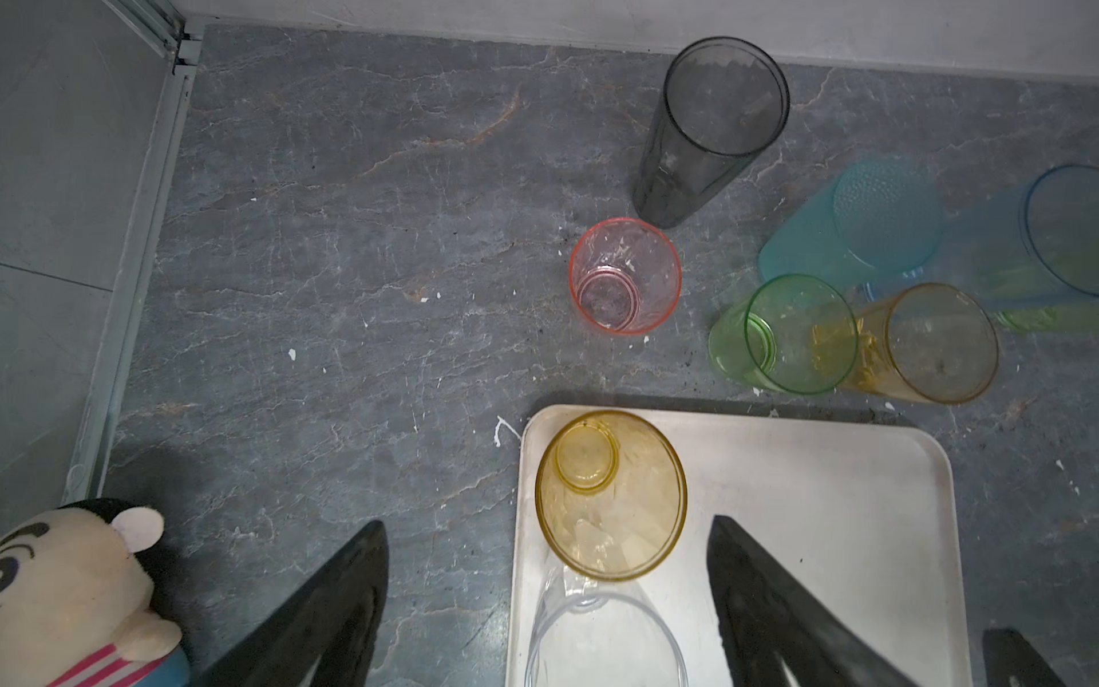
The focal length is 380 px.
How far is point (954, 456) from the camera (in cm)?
35.4
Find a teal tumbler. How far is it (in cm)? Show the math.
Position in the image: (864, 232)
Endpoints: (833, 181), (864, 282)
Size in the image = √((864 − 833)² + (282 − 181)²) = 106 px
Real size ≈ 7.0 cm
Depth = focal length × real size / size in the image = 380 × 7.0 / 106 = 25.1 cm
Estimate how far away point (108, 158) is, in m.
0.398
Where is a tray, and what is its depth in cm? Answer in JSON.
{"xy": [837, 492], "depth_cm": 34.4}
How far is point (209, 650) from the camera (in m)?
0.319
